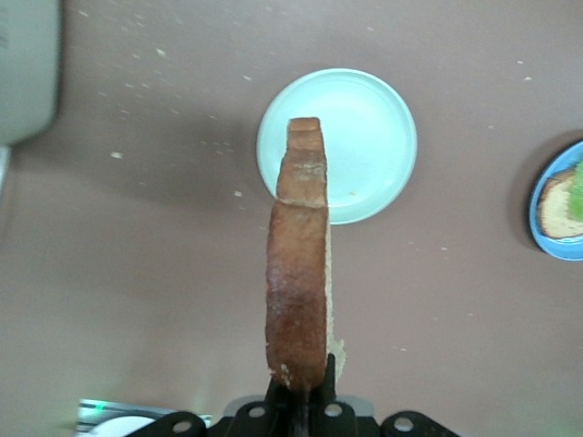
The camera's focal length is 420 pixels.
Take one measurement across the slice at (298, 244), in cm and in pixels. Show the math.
True size: about 8.9 cm
Edge pixels: (298, 118), (298, 391)
Size in pixels = 391 - 118 = 273 px
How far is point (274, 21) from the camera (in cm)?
48.1
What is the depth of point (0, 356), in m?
0.59
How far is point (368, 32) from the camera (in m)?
0.50
